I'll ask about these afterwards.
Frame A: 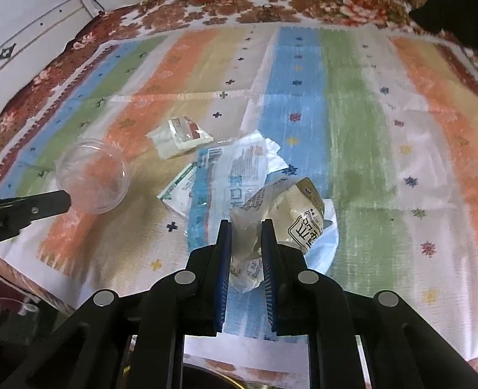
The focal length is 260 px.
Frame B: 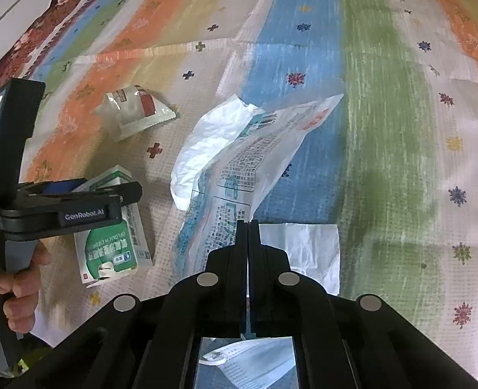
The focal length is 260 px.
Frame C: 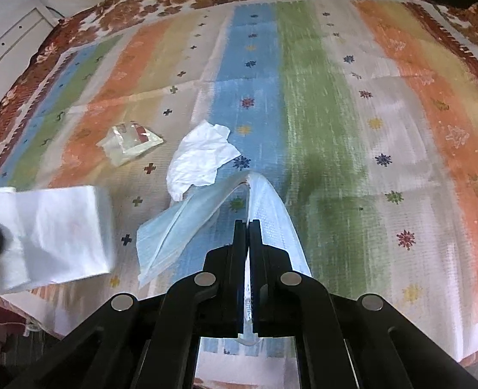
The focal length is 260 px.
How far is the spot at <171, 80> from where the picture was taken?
48.2 cm.
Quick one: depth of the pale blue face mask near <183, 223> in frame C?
14.9 cm.
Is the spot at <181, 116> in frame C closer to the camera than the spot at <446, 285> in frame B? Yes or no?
No.
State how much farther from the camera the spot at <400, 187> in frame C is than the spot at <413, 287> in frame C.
5.9 cm.
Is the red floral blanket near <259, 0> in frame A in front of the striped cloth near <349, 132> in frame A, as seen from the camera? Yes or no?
No.
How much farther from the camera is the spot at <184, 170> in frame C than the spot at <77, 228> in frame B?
17.9 cm.
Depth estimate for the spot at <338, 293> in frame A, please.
7.2 cm.
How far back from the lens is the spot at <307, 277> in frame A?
8.2 cm.
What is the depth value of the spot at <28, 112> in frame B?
12.2 cm.
